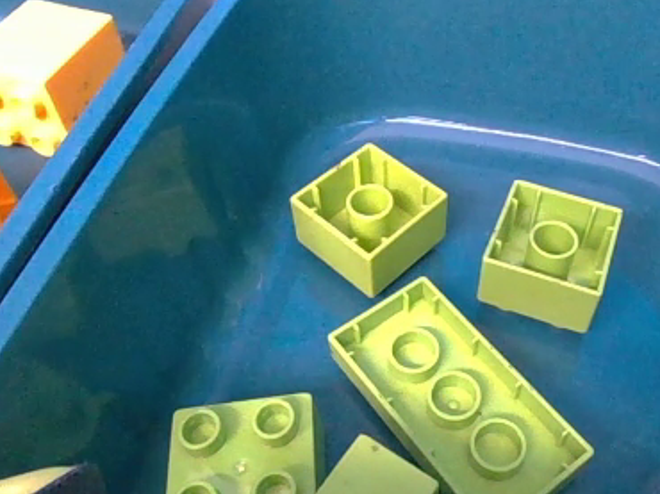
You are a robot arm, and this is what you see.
How much is the width of the light green brick at (370, 218)? (Unit: centimetres)
~3.6 centimeters
Which one is less deep in the scene, the light green lego at (477, 425) or the yellow brick at (36, 68)?
The light green lego
